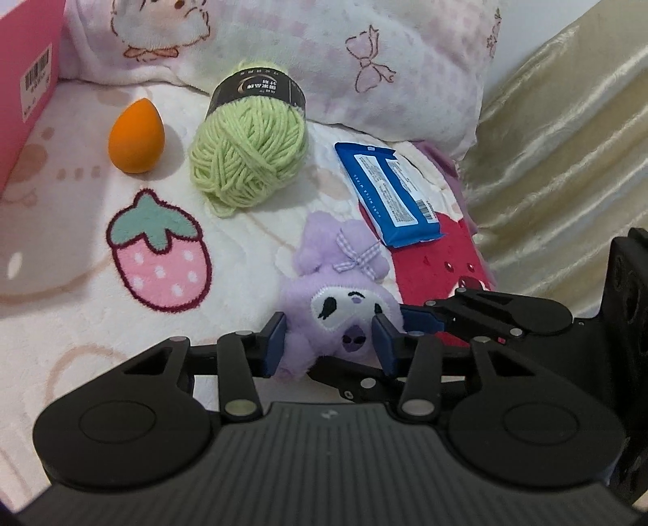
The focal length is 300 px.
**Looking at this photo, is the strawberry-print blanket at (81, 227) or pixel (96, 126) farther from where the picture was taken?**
pixel (96, 126)

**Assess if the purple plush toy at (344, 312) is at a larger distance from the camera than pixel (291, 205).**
no

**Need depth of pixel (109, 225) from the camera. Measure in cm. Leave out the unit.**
13.7

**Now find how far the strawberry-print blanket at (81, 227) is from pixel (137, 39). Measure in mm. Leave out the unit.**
155

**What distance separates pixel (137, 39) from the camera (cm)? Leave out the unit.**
15.5

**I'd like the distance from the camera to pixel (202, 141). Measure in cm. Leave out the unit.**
15.8

